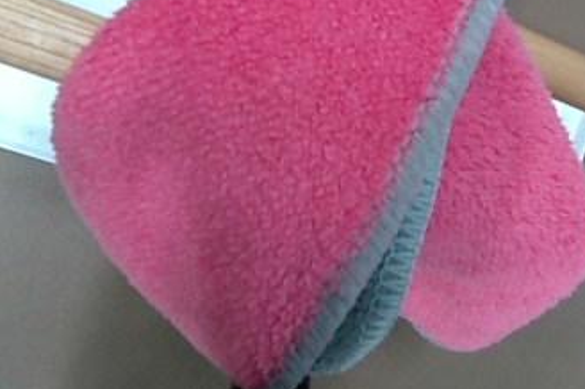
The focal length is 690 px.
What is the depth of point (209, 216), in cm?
12.5
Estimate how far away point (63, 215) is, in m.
0.254
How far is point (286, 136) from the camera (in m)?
0.123
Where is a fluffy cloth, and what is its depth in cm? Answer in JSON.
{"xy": [259, 148], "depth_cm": 12.3}
